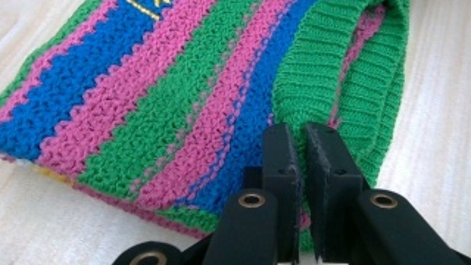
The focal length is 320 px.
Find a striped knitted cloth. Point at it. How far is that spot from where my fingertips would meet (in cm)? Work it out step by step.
Where the fingertips would meet: at (296, 150), depth ≈ 11.4 cm
Striped knitted cloth: at (222, 44), depth ≈ 11.3 cm
Forward = object depth - fingertip depth = 11.3 - 11.4 = -0.1 cm
Right of the fingertips ≈ -2.6 cm
Down from the fingertips ≈ -3.8 cm
Straight-line distance = √(forward² + right² + down²) = √((-0.1)² + (-2.6)² + (-3.8)²) = 4.6 cm
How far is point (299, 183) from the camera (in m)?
0.08
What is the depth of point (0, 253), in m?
0.11
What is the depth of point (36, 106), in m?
0.09
